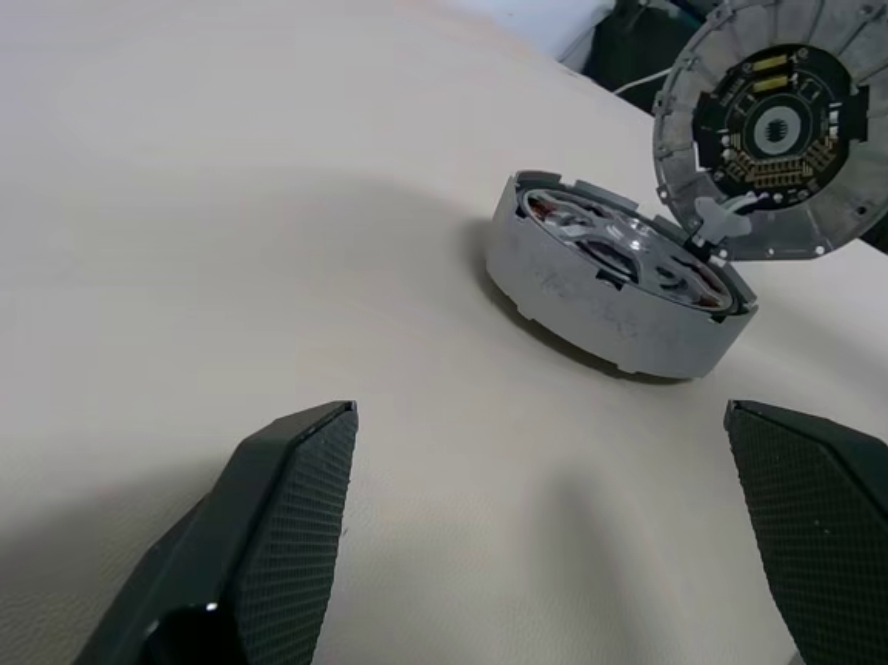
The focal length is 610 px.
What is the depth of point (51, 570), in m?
0.092
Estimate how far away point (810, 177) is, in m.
0.195
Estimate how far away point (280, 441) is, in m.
0.075
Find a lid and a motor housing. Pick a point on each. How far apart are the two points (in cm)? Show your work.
Lid: at (793, 130), depth ~ 19.0 cm
Motor housing: at (600, 316), depth ~ 18.9 cm
Offset in the image plane ~ 8.7 cm
Depth offset = 19.0 - 18.9 = 0.1 cm
Total distance = sqrt(offset in the image plane**2 + depth offset**2) = sqrt(8.7**2 + 0.1**2) = 8.7 cm
